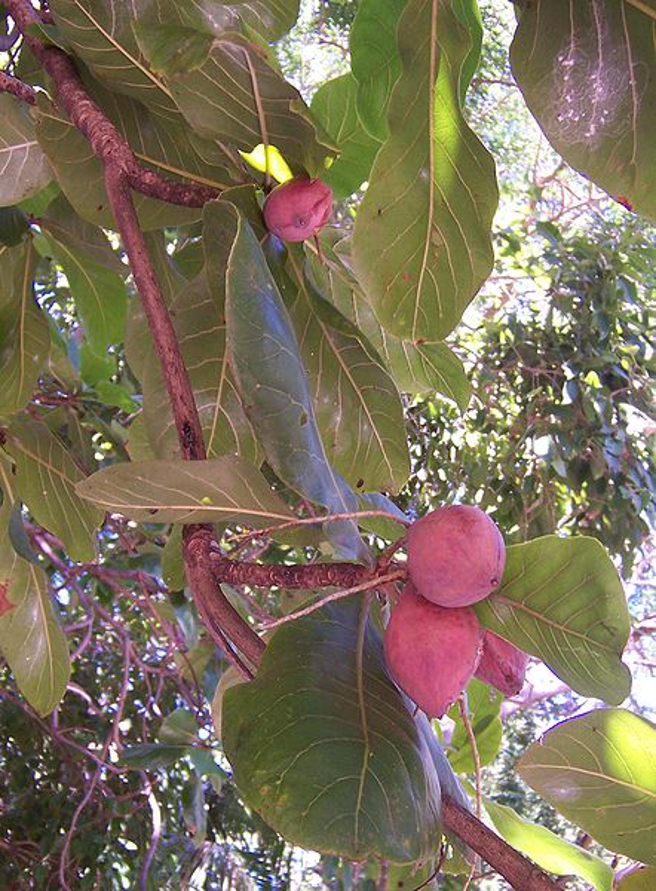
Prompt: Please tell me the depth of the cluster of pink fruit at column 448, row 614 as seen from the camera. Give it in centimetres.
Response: The estimated depth of the cluster of pink fruit at column 448, row 614 from the camera is 67.8cm.

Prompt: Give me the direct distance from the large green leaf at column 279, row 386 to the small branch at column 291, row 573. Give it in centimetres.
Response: The straight-line distance between the large green leaf at column 279, row 386 and the small branch at column 291, row 573 is 8.9cm.

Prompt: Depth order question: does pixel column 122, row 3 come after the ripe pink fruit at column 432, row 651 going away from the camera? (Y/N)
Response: Y.

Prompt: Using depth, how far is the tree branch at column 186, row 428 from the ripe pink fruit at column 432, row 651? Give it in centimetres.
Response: distance from the tree branch at column 186, row 428 to the ripe pink fruit at column 432, row 651 is roughly 14.7cm

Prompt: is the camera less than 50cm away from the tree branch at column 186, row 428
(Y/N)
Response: N.

